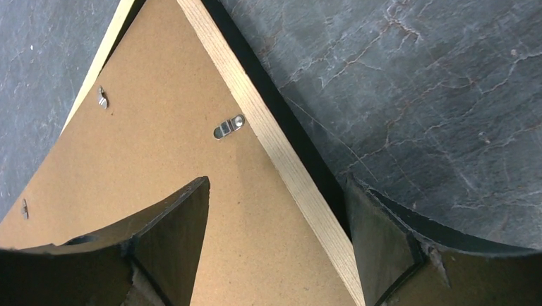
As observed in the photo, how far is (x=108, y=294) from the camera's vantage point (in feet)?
0.206

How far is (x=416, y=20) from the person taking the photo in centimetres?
12.7

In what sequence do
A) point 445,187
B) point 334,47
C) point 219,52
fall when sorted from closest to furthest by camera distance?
1. point 445,187
2. point 334,47
3. point 219,52

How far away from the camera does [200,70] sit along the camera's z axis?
19.1 centimetres

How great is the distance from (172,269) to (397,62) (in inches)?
4.82

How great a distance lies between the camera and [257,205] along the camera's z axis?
0.585 feet

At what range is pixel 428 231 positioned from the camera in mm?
79

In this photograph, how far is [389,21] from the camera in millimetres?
134

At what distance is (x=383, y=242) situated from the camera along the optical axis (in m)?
0.092

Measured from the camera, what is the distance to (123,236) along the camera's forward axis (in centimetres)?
7.7

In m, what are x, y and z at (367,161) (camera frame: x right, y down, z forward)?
(0.047, 0.004, 0.147)

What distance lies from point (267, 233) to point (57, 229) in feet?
1.003

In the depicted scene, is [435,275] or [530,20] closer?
[435,275]

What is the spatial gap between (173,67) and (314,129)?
0.108m

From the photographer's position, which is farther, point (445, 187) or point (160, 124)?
point (160, 124)

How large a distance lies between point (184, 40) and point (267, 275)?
155 millimetres

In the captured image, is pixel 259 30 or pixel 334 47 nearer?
pixel 334 47

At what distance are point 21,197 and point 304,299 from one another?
0.435 m

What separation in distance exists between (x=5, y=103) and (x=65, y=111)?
229 millimetres

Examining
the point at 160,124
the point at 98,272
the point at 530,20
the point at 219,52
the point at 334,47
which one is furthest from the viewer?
the point at 160,124

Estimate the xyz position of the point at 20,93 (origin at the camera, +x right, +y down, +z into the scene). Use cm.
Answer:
(-35.8, -8.6, 44.2)

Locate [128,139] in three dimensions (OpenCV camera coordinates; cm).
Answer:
(-11.3, -1.1, 24.6)

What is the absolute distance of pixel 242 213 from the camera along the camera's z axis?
0.186m
